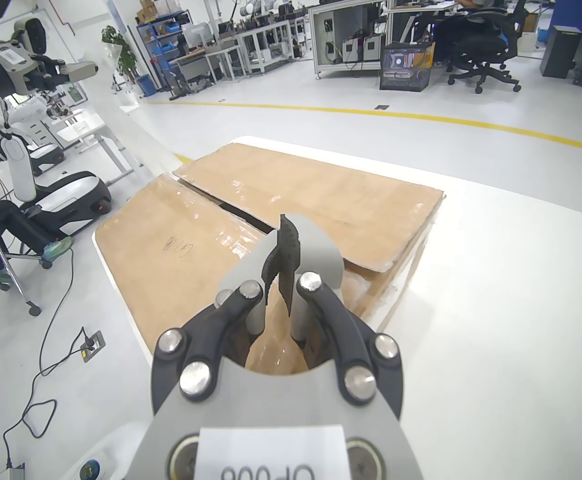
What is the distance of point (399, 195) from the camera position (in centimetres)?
18.6

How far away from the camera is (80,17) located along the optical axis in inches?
175.26

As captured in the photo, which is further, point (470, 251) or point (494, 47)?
point (494, 47)

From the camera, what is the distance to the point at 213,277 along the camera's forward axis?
17.2cm

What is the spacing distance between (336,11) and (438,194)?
3.818 meters

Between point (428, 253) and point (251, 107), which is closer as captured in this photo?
point (428, 253)

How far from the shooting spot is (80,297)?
126.3cm

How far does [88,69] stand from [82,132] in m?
1.763

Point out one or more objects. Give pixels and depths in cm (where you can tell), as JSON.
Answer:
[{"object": "tape strip", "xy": [132, 131]}, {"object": "closed cardboard box", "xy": [191, 237], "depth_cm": 21.0}]

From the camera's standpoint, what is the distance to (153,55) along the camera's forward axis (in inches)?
187.35

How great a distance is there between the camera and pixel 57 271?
147.0cm

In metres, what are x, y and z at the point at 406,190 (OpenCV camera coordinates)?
(0.111, -0.039, 0.188)

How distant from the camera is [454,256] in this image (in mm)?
306

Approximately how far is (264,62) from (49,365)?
5323mm

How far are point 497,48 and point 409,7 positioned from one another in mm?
948

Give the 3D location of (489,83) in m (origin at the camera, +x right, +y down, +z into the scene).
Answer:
(2.130, -1.534, 1.960)

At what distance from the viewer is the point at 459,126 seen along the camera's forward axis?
158.5cm

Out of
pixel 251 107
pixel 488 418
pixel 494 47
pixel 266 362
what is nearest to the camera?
pixel 266 362
